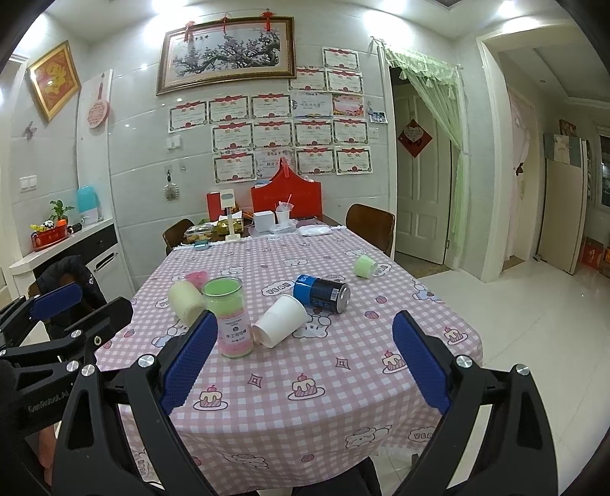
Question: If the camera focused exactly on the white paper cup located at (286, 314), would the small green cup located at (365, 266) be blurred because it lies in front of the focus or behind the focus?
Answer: Behind the focus.

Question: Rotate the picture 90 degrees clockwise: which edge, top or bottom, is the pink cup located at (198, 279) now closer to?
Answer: Top.

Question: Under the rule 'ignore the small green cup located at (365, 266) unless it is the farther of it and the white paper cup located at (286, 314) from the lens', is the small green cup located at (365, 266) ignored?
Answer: No.

